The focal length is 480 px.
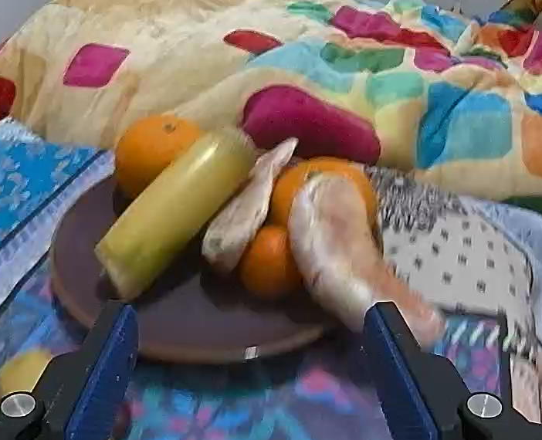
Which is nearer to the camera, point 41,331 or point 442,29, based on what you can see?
point 41,331

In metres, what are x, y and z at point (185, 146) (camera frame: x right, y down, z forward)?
(-0.053, -0.046, 0.291)

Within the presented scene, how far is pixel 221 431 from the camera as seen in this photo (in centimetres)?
19.6

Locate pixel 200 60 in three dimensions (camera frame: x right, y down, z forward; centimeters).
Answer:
(-9.3, -21.1, 60.5)

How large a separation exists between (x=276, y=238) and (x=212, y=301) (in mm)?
50

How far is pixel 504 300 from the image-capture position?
25.7 centimetres

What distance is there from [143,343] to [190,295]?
50 mm

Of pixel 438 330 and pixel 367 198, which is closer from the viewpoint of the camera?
pixel 438 330

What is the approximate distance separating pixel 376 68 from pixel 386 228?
401mm

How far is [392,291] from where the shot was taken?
0.713ft

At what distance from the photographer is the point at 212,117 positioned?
521mm

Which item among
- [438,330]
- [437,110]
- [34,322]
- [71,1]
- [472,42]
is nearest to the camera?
[438,330]

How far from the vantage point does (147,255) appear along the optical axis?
0.775 ft

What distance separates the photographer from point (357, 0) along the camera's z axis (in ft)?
3.247

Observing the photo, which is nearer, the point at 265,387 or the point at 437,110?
the point at 265,387

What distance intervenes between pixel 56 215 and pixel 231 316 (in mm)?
163

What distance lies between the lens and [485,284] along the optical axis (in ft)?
0.872

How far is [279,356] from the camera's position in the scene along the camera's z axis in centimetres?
23.0

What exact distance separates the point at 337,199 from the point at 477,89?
0.451 m

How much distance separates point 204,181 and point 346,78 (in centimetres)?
40.5

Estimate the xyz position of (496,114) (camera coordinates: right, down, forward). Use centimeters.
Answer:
(28.0, -12.7, 53.5)

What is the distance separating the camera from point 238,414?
0.670ft

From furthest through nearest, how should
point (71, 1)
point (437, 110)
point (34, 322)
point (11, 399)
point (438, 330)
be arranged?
point (71, 1) → point (437, 110) → point (34, 322) → point (438, 330) → point (11, 399)
